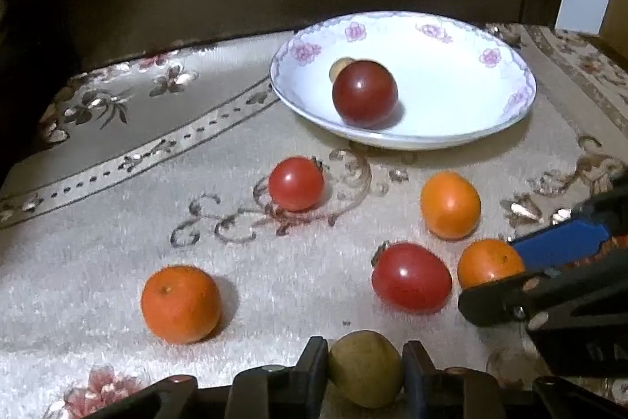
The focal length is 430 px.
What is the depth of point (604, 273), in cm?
10.9
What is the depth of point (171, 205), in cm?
22.4
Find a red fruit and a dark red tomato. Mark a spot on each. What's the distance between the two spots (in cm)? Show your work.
Red fruit: pixel (363, 86), depth ≈ 23.3 cm
Dark red tomato: pixel (411, 277), depth ≈ 17.3 cm
Offset in the image plane ≈ 10.7 cm
Depth offset = 23.3 − 17.3 = 6.0 cm
Straight-line distance = √(offset in the image plane² + depth offset²) = √(10.7² + 6.0²) = 12.3 cm
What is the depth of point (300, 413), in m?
0.101
